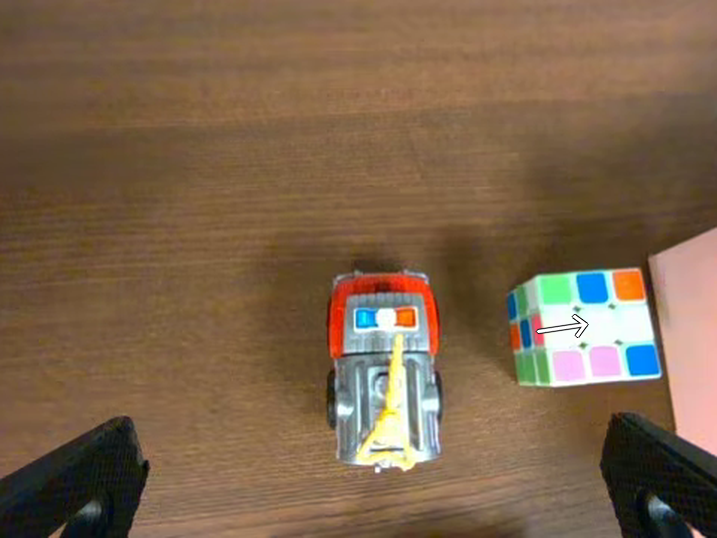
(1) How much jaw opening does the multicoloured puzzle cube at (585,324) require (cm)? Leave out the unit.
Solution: 7.4
